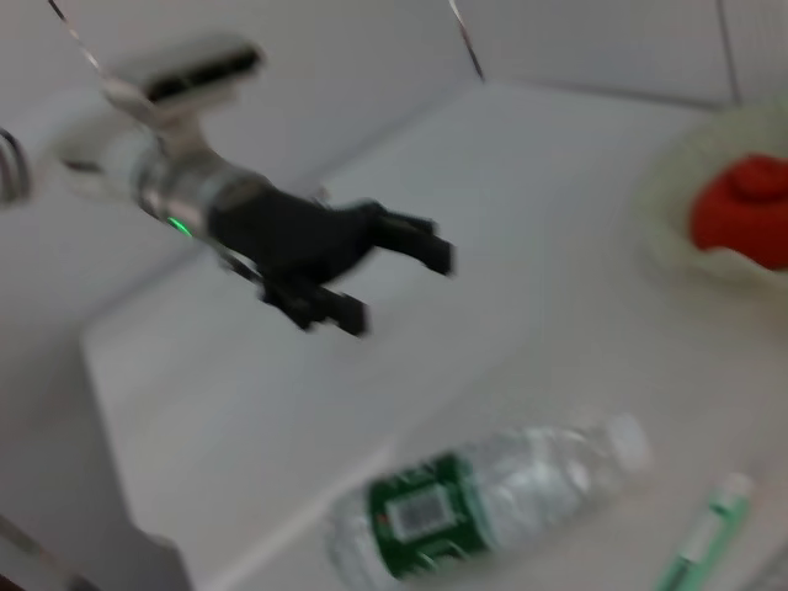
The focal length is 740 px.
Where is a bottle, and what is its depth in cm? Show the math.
Location: (490, 495)
Edge pixels: (469, 443), (505, 550)
Apparent size = sqrt((505 - 469)^2 + (550 - 443)^2) = 113 px
Real size ≈ 6.7 cm
Depth = focal length * real size / apparent size = 740 * 6.7 / 113 = 43.9 cm
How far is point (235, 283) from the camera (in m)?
0.917
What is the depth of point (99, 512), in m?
1.032
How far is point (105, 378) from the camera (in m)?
0.869
